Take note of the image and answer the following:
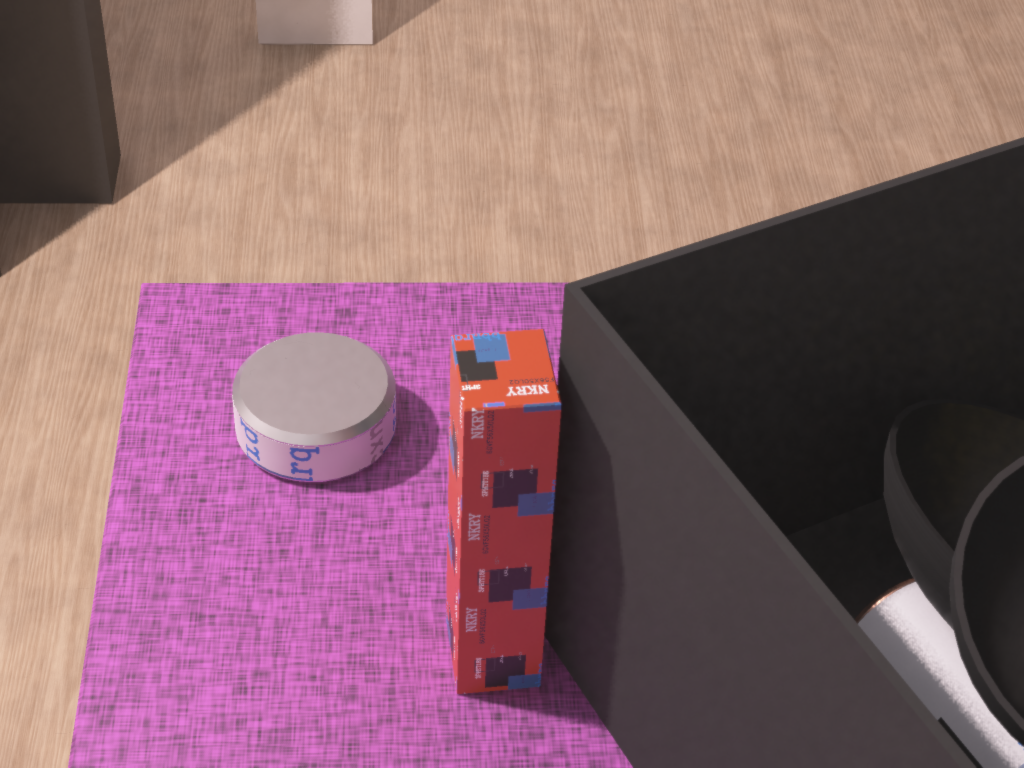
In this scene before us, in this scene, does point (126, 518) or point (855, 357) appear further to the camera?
point (126, 518)

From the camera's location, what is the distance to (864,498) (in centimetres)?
96.7

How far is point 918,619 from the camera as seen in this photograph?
0.834m

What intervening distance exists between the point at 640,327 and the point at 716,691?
0.509 feet

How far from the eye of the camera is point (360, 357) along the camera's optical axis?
99.2 cm

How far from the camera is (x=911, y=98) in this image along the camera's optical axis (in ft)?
8.242

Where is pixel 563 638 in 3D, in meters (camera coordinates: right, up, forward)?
(0.024, -0.120, 0.883)

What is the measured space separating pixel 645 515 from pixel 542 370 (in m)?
0.073

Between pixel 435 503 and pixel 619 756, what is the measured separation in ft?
0.583

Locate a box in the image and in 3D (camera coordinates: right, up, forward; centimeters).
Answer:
[500,506], at (-0.5, -5.2, 79.2)

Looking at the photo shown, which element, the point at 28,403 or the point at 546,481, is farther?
the point at 28,403

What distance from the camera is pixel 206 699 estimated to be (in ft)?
2.860

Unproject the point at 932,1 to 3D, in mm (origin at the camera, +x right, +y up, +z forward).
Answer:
(603, 548, 2689)

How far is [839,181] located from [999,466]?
1508mm

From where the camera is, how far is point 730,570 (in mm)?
700

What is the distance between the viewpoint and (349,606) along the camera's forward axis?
915mm

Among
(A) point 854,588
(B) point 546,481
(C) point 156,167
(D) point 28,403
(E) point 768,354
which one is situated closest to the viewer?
(B) point 546,481

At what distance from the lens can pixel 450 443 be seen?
0.819 meters
